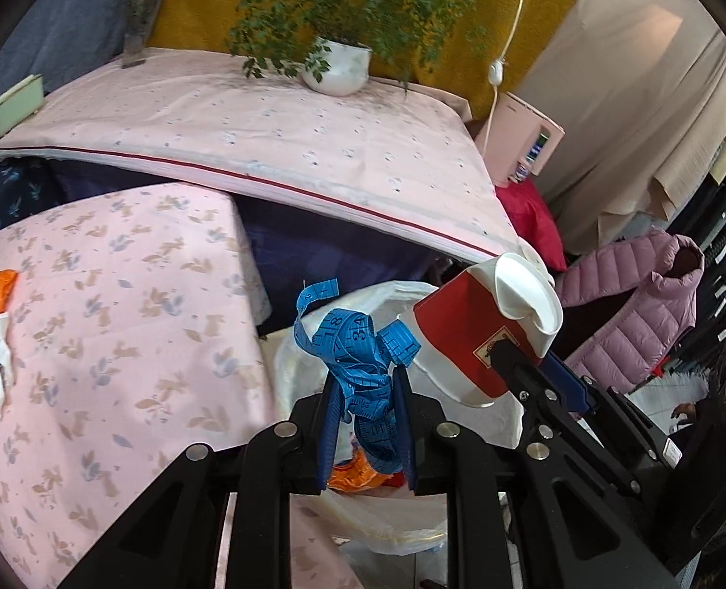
(1) the white bag @ 288,369 or point 201,93 nearer to camera
(A) the white bag @ 288,369 (B) point 201,93
Solution: (A)
(2) How much is the distance from point 603,181 to the white bag @ 288,369?
(A) 106.1 cm (B) 59.1 cm
Solution: (A)
(3) how much behind the crumpled blue measuring tape @ 360,349 is the floral table @ 124,282
(A) 7.1 cm (B) 4.1 cm (C) 12.1 cm (D) 2.4 cm
Solution: (C)
(4) how much further is point 585,231 than point 357,222 from the cam
(A) 42.9 cm (B) 15.8 cm (C) 70.8 cm (D) 26.0 cm
Solution: (A)
